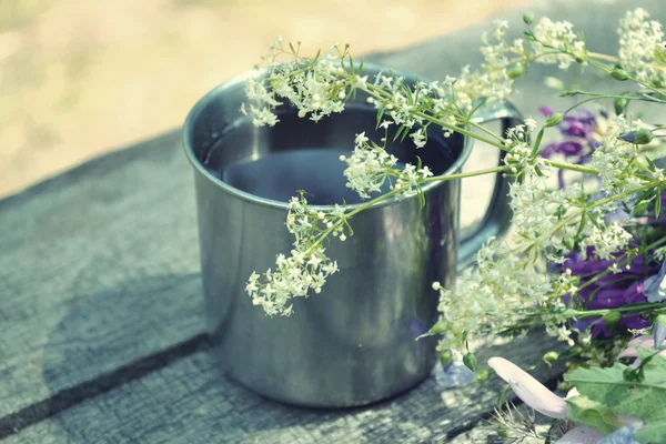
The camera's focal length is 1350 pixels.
Would the metal enamel mug go between two walls 20 cm apart? Return a boolean. True
Depth reading at the white flower cluster at [299, 261] (cm)? Roughly is fine. Around 33 cm.
Tell which is farther away: the mug handle or the metal enamel mug. The mug handle.
